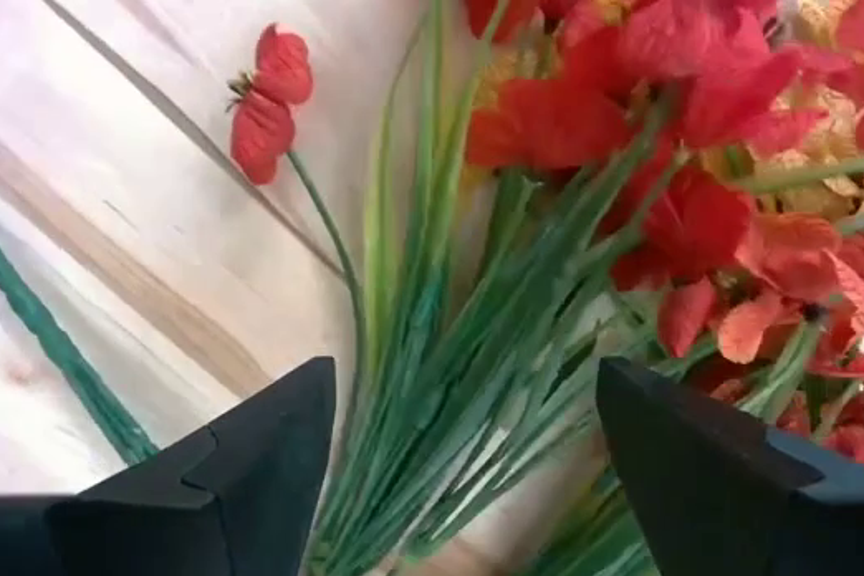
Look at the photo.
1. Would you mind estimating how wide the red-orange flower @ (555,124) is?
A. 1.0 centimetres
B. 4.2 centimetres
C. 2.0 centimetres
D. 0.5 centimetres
C
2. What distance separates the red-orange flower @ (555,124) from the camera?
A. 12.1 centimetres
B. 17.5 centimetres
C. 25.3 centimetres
A
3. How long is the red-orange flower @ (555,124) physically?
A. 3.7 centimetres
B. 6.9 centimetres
A
